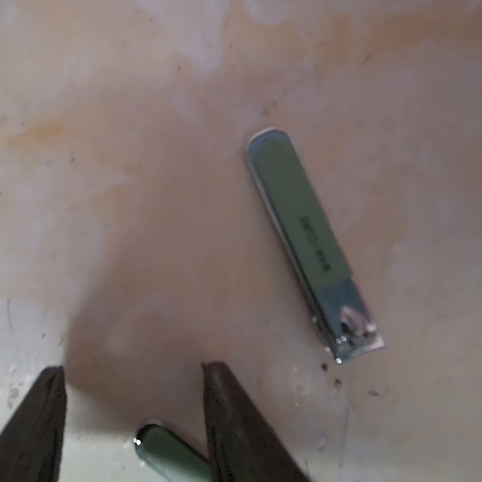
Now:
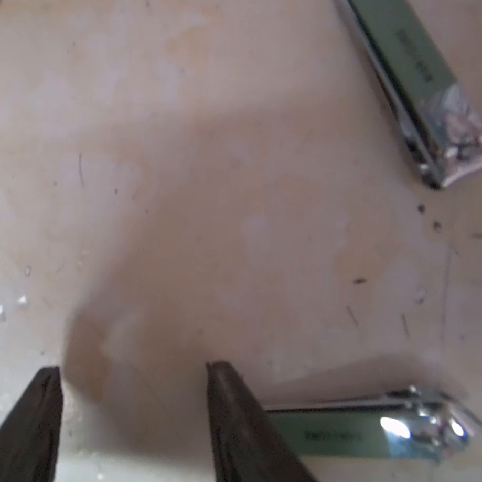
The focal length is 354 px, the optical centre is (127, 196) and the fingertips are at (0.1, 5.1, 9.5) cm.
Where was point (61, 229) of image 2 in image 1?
out of view
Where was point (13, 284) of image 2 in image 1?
out of view
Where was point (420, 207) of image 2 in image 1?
[323, 366]
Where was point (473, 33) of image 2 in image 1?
[374, 212]
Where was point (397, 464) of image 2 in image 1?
out of view
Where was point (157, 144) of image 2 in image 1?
[82, 294]
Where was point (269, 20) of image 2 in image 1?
[188, 184]
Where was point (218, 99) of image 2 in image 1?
[140, 256]
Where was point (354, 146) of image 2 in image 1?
[266, 307]
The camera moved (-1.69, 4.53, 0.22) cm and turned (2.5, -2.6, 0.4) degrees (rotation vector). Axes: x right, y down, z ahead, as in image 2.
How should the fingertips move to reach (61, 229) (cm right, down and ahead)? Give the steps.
In image 1: out of view, so can't triangulate
Depth ≈ 10.6 cm
Right of the camera = (x − centre x) × depth / focal length = (61 − 127) × 10.6 / 354 = -2.0 cm
Down from the camera = (y − centre y) × depth / focal length = (229 − 196) × 10.6 / 354 = 1.0 cm
From the fingertips = (right, down, depth) − fingertips = (-2.0, 1.0, 10.6) − (0.1, 5.1, 9.5) = (-2.1, -4.1, 1.1) cm
Between the fingers? no
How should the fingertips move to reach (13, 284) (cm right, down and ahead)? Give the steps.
In image 1: out of view, so can't triangulate
Depth ≈ 10.9 cm
Right of the camera ≈ -3.5 cm
Down from the camera ≈ 2.5 cm
From the fingertips = (right, down, depth) − fingertips = (-3.5, 2.5, 10.9) − (0.1, 5.1, 9.5) = (-3.6, -2.6, 1.4) cm
Between the fingers? no
